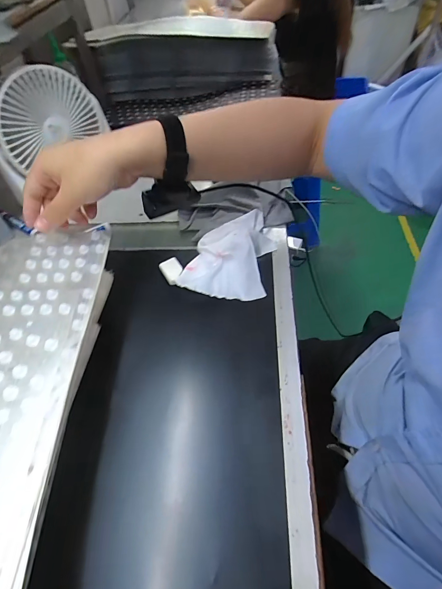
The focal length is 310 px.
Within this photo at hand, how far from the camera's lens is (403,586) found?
0.36 metres

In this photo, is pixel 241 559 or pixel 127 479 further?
pixel 127 479

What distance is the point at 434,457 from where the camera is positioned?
287mm

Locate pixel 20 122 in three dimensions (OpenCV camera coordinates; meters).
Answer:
(-0.288, -0.248, 0.445)

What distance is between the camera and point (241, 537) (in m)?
0.27

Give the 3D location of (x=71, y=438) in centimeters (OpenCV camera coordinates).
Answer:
(-15.7, 15.1, 34.0)

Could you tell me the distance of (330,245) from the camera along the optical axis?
1.41 metres

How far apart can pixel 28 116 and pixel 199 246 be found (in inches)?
12.47

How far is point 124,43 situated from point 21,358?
0.73 m

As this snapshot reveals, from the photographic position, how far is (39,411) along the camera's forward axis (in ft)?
0.85

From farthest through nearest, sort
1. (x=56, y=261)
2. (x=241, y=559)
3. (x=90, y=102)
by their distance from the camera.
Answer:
(x=90, y=102), (x=56, y=261), (x=241, y=559)

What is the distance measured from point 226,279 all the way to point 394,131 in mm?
240

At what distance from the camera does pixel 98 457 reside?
339mm

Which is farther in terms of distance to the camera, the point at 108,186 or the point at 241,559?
the point at 108,186

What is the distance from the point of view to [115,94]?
2.488ft

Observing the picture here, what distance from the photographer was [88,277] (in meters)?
0.35

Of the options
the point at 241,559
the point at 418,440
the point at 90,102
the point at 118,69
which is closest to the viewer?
the point at 241,559

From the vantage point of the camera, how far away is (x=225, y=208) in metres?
0.52

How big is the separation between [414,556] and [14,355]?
47.7cm

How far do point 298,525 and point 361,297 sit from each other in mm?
1369

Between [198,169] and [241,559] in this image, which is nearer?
[241,559]

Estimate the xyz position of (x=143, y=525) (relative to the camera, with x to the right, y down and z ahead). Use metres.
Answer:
(-0.073, 0.216, 0.304)

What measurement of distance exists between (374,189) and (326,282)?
1198 millimetres
